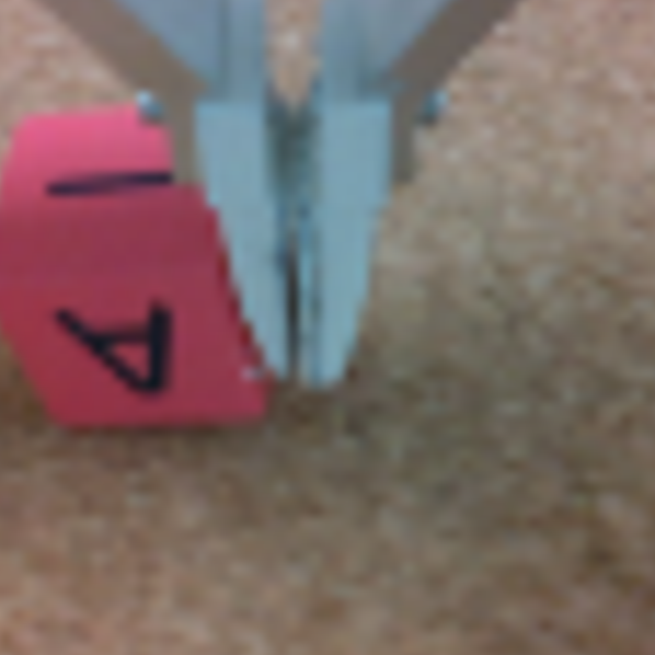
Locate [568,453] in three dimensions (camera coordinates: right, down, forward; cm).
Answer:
(3.8, 2.0, 19.1)

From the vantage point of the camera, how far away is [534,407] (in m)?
0.196

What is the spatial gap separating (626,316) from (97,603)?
0.329 feet

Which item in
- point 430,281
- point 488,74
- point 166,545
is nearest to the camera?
point 166,545

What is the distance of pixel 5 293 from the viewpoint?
0.531 ft

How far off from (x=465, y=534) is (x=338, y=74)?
0.251 feet

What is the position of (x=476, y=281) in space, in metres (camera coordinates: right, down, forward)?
(0.026, -0.008, 0.213)

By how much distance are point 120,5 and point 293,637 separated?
0.094 meters

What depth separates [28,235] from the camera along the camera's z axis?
16.2cm

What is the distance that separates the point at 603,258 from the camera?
0.712 ft

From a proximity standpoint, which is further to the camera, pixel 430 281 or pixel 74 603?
pixel 430 281

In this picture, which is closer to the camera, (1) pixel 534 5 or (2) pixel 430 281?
(2) pixel 430 281

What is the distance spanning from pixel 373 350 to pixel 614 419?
0.041m

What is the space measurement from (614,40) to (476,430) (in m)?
0.106

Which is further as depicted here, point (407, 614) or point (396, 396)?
point (396, 396)

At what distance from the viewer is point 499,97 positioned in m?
0.244

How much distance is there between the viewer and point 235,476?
18.7 centimetres

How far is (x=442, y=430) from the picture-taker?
19.3 cm

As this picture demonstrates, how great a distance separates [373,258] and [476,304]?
0.021 metres

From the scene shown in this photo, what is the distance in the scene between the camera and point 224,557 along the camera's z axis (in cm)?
17.9

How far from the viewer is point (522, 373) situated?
0.658ft

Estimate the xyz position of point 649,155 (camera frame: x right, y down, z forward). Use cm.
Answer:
(6.2, -3.3, 23.4)

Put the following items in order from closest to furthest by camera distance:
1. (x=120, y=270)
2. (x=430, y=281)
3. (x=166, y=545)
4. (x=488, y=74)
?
1. (x=120, y=270)
2. (x=166, y=545)
3. (x=430, y=281)
4. (x=488, y=74)
